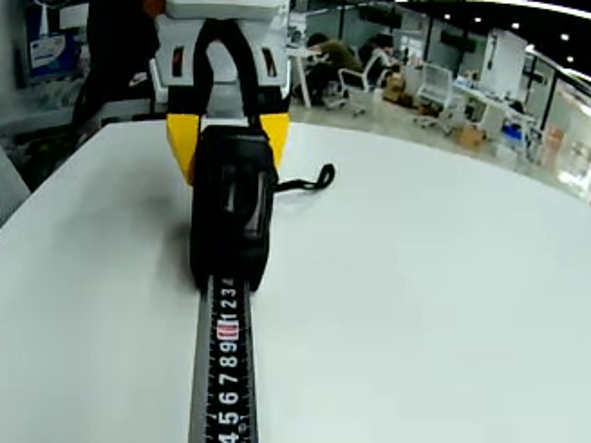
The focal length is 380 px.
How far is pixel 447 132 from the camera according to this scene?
4070 millimetres

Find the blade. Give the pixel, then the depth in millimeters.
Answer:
(226,414), 135 millimeters

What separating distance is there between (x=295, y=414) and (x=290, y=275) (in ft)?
0.333

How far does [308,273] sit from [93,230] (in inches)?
6.46

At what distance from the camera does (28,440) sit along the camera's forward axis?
4.35 inches

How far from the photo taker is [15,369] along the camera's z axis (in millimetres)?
141

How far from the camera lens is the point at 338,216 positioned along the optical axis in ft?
1.070

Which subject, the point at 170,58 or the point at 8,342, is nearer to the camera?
the point at 8,342

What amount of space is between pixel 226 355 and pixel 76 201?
23.2 cm

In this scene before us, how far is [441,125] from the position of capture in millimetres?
4079

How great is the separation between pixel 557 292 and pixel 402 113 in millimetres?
4414

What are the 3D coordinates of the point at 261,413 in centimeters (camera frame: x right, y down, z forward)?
(-1.3, 8.1, 14.8)

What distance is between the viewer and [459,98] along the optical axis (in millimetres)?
3941

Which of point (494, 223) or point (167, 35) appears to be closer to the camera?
point (167, 35)

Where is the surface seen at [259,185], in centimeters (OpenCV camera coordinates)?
(-1.9, -2.0, 21.2)

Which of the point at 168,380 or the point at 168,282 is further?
the point at 168,282

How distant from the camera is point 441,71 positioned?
3.894m

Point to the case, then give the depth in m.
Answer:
[234,208], 0.206 m

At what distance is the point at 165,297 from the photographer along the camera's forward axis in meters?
0.205
